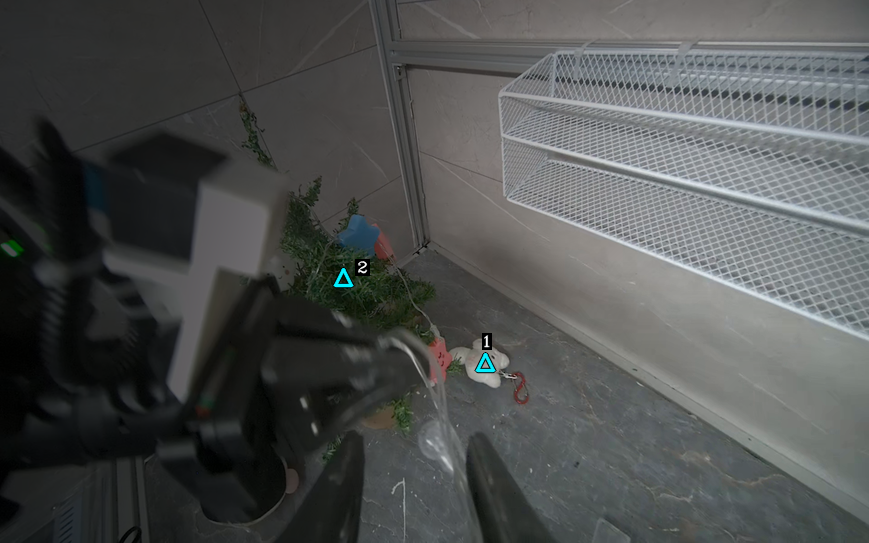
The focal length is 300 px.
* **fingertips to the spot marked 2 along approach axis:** 22.5 cm
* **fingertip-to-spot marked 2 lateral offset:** 8.3 cm to the left
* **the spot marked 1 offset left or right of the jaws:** 10.8 cm to the right
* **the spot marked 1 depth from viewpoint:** 51.5 cm
